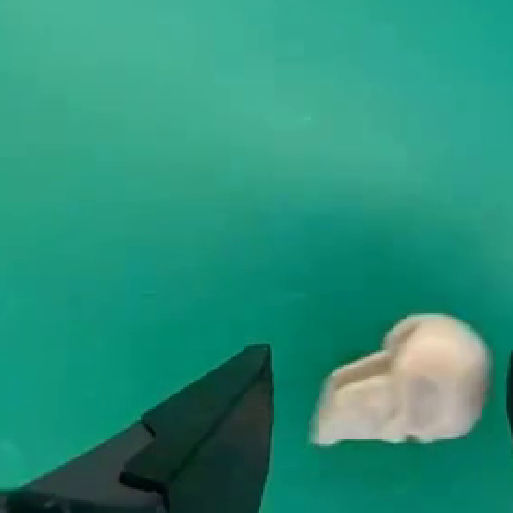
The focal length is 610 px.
1. Tell me if the cream skull would slide into a 1 cm opening without touching the sides.
Nope.
